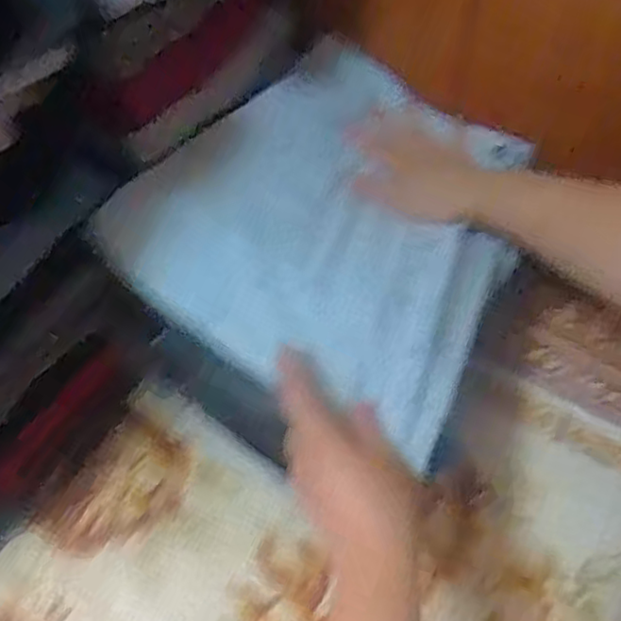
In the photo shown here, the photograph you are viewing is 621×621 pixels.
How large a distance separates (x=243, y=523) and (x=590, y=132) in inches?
18.80

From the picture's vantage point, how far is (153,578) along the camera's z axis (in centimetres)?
53.7

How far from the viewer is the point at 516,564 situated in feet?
1.70

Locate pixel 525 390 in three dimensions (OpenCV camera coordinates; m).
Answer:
(0.190, 0.070, 0.583)

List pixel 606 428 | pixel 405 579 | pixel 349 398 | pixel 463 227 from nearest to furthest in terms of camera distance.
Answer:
pixel 405 579
pixel 349 398
pixel 463 227
pixel 606 428

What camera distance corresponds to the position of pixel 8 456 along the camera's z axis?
21.95 inches

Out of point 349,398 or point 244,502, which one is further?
point 244,502

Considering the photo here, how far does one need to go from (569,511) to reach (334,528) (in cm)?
26.3

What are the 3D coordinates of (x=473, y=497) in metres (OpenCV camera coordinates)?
(0.133, 0.153, 0.544)

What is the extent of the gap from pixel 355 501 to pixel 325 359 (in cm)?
10.1

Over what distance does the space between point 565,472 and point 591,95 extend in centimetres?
33.3

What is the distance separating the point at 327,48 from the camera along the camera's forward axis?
1.963 feet

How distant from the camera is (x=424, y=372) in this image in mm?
438

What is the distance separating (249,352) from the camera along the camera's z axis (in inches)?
17.92

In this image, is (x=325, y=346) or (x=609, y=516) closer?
(x=325, y=346)

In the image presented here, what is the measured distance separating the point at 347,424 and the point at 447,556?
0.19 meters

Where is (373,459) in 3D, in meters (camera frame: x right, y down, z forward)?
(0.037, 0.087, 0.393)

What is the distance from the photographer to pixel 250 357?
17.87 inches

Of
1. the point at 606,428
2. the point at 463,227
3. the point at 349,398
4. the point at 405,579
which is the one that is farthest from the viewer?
the point at 606,428

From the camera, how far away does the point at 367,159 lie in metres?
0.57

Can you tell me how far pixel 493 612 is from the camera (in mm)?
500

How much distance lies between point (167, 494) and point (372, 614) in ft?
0.89

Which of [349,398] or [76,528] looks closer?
[349,398]
